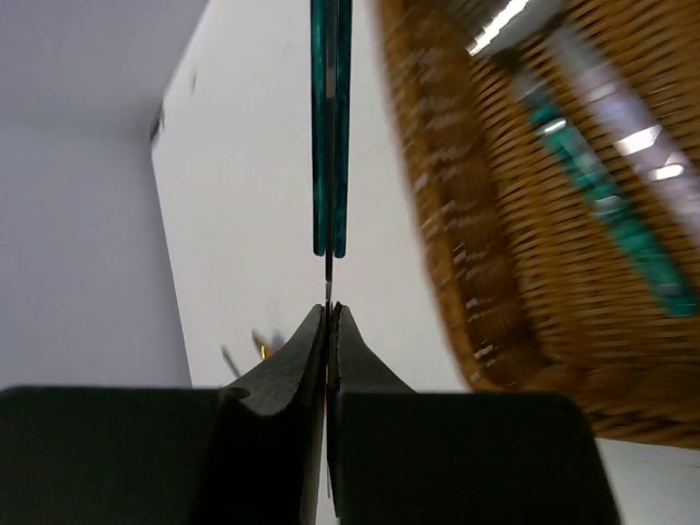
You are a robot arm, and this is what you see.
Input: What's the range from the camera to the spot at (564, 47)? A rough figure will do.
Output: 208 mm
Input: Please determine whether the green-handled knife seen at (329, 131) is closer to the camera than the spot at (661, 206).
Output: Yes
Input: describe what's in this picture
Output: A dark two-fingered gripper holds a thin teal-handled item above a white surface, beside a brown wicker basket with teal and pale purple handled items in it.
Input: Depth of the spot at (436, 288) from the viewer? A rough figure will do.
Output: 221 mm
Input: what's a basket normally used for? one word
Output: storage
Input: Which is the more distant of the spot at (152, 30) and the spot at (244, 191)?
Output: The spot at (152, 30)
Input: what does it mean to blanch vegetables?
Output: boil briefly, then chill in ice water
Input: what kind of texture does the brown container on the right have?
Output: woven, wicker-like
